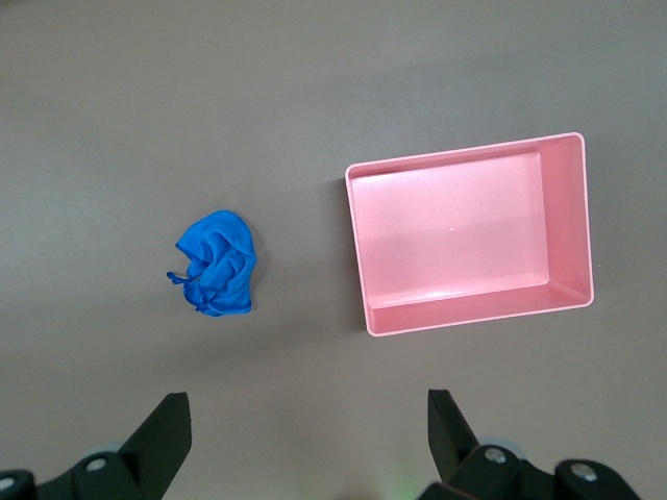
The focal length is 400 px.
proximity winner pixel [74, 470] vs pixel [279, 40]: pixel [74, 470]
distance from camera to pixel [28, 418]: 69.3 centimetres
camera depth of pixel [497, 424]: 69.1 centimetres
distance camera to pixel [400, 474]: 70.5 centimetres
